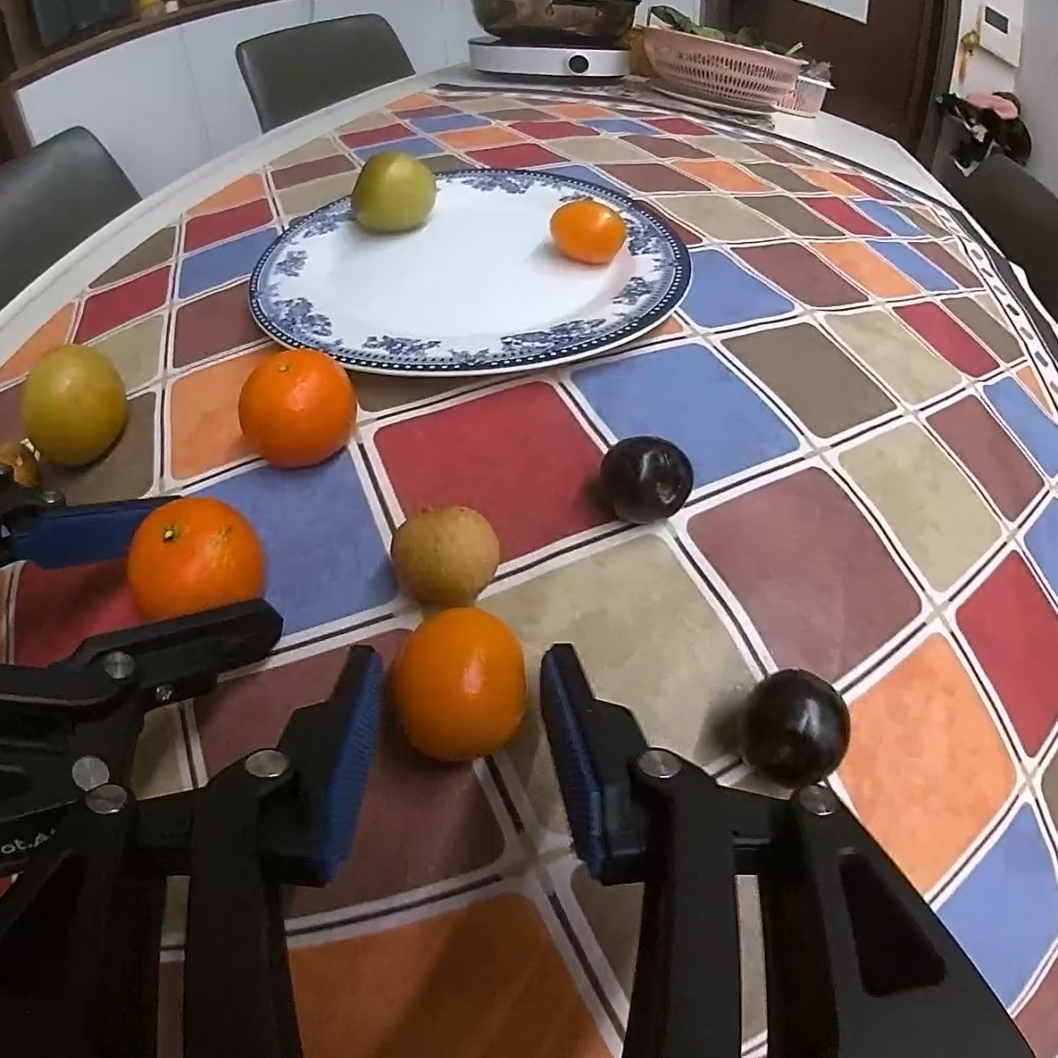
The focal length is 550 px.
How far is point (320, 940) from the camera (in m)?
0.097
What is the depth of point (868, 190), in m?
0.373
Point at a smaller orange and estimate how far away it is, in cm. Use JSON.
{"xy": [588, 233], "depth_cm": 23.0}
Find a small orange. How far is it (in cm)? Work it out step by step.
Position in the image: (460, 677)
Opposite edges: (392, 691), (524, 678)
Size in the image = √((524 - 392)² + (691 - 678)²) = 133 px
Physical size ≈ 2.8 cm
Distance = focal length × physical size / size in the image = 550 × 2.8 / 133 = 11.6 cm
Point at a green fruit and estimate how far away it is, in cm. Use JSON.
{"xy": [395, 189], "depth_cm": 25.2}
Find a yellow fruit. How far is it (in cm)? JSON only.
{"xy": [73, 395], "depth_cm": 17.0}
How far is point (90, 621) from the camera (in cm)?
15.0
